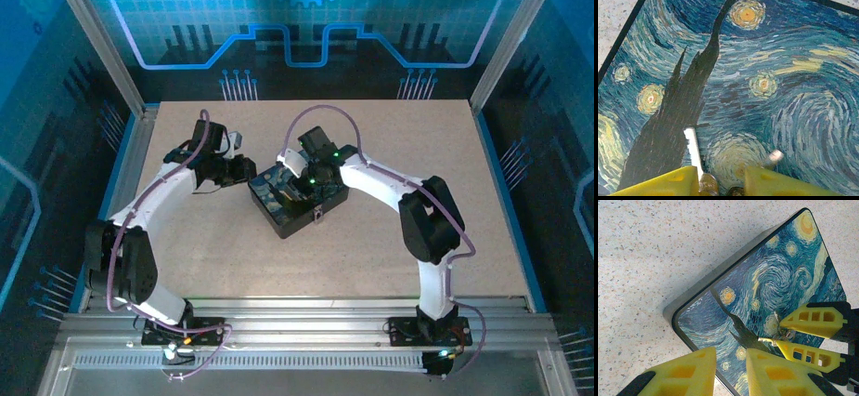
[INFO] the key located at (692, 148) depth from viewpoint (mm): 103
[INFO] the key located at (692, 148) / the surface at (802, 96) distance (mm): 55
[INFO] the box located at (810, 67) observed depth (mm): 103
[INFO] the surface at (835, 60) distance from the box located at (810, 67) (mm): 12
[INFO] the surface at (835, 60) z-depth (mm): 102
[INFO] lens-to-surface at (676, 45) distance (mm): 112
